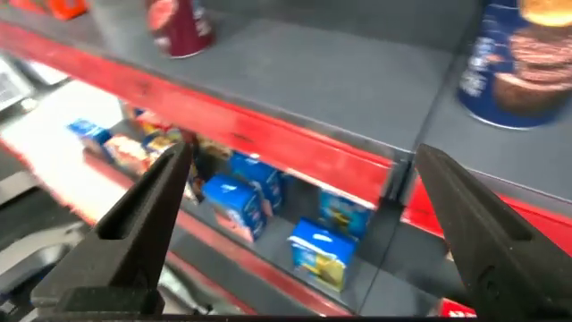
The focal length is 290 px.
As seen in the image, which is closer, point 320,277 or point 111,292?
point 111,292

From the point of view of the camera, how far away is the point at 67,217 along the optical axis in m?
0.395

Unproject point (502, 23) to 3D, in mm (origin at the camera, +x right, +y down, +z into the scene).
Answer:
(133, -84, 177)

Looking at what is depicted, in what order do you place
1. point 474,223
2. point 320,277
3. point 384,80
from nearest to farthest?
point 474,223 < point 384,80 < point 320,277

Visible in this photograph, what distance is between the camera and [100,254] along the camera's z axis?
0.228 feet

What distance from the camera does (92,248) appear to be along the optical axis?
0.071 m

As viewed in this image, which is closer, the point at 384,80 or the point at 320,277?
the point at 384,80

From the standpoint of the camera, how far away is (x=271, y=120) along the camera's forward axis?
0.802 feet

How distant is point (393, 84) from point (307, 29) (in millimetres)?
134

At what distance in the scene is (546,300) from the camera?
0.062 meters

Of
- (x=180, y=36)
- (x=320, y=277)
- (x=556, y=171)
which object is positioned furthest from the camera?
(x=320, y=277)

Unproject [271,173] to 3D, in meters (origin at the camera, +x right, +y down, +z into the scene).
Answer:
(-0.026, 0.023, 0.566)

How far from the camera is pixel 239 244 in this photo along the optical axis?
1.995 ft

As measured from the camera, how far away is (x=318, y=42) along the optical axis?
0.314 m

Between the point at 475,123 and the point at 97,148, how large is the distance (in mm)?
862

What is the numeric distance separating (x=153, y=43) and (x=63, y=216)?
0.265 m

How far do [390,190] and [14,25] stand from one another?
1.920ft

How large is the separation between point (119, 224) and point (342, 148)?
0.164m

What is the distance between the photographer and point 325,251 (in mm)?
463

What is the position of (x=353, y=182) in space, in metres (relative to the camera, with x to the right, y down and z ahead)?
(0.052, 0.017, 0.221)

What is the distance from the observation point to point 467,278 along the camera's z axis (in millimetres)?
88

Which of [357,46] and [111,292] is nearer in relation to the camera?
[111,292]

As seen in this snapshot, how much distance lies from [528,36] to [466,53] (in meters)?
0.113
